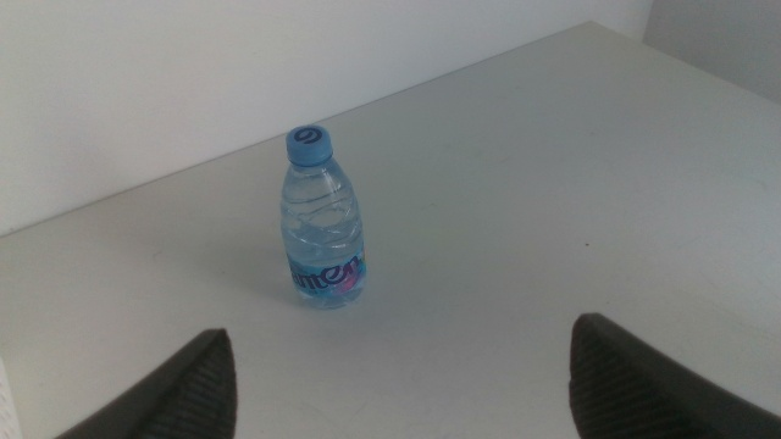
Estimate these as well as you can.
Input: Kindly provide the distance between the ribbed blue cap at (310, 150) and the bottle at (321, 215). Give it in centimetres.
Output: 5.2 cm
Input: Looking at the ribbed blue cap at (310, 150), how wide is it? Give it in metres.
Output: 0.031 m
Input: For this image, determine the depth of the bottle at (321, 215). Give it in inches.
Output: 16.1 in
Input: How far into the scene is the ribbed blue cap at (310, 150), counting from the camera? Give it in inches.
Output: 15.1 in
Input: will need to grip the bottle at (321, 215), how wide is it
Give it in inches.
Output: 2.3 in
